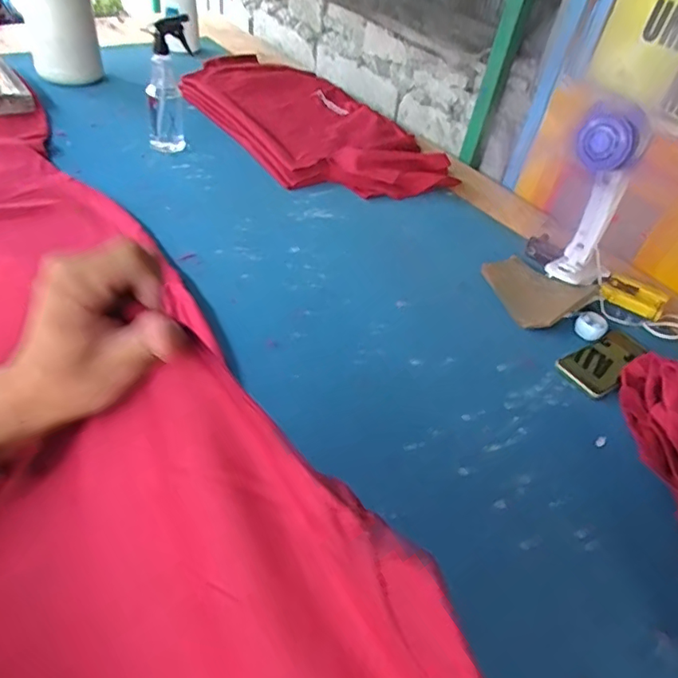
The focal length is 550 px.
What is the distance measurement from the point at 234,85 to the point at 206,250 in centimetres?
67.3

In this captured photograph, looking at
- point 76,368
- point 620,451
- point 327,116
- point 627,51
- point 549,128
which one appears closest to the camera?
point 76,368

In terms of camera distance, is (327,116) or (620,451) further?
(327,116)

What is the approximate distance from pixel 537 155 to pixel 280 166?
558 millimetres

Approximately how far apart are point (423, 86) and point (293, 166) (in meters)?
0.59

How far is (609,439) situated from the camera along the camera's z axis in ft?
2.30

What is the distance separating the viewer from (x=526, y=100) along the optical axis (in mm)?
1299

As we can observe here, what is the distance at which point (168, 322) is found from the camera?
0.27 metres

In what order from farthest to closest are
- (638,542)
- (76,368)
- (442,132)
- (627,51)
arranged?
(442,132) → (627,51) → (638,542) → (76,368)

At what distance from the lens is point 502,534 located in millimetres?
591

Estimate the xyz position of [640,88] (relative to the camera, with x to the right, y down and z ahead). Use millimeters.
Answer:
(556, -463, 1008)

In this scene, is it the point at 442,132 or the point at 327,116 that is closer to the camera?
the point at 327,116

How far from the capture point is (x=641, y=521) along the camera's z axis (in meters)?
0.62

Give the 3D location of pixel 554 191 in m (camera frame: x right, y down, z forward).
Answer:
(0.450, -0.307, 1.139)

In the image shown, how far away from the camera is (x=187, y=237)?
0.91 m

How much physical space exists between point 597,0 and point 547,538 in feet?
3.37

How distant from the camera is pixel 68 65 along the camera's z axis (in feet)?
4.96

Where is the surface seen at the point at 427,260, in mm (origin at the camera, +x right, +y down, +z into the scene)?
(149, -132, 915)

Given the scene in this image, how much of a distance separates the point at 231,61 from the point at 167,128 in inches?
21.85

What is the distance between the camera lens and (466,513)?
0.60 metres

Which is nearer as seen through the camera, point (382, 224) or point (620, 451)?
point (620, 451)

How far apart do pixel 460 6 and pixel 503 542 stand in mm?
1266

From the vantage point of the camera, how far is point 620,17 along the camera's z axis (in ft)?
3.30
